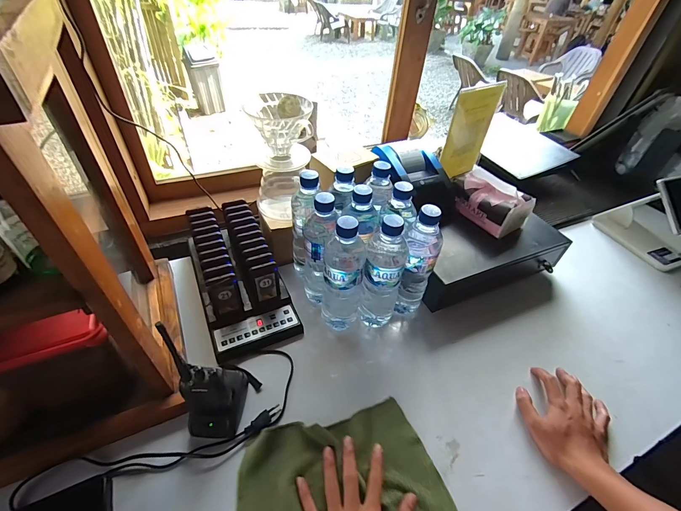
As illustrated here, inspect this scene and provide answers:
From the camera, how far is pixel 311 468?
42.7 cm

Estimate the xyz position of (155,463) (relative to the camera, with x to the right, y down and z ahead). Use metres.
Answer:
(-0.239, 0.268, 0.422)

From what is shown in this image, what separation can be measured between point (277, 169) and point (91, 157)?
0.906 feet

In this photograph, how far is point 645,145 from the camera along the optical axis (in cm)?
92.3

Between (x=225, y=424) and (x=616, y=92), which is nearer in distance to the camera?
(x=225, y=424)

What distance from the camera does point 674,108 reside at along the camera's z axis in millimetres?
857

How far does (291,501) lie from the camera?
40.0 cm

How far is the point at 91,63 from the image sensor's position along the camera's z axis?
1.796ft

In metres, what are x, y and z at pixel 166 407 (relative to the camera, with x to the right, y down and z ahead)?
(-0.237, 0.207, 0.446)

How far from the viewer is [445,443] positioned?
18.34 inches

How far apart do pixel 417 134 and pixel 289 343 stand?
27.04 inches

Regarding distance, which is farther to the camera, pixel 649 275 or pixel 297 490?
pixel 649 275

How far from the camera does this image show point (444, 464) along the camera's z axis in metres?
0.45

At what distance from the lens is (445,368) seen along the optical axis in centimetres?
55.2

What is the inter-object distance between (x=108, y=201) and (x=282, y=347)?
1.105ft

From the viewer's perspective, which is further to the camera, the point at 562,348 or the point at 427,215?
the point at 562,348

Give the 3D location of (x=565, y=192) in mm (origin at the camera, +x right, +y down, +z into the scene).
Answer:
(654, -183, 954)

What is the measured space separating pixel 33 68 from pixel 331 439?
0.48m

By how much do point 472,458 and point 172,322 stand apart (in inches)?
19.83

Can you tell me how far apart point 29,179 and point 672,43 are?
1455 mm

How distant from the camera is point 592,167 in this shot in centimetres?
102.6

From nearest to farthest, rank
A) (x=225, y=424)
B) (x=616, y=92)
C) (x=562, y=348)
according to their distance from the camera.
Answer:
(x=225, y=424) → (x=562, y=348) → (x=616, y=92)

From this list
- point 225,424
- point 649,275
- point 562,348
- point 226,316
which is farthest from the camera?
point 649,275
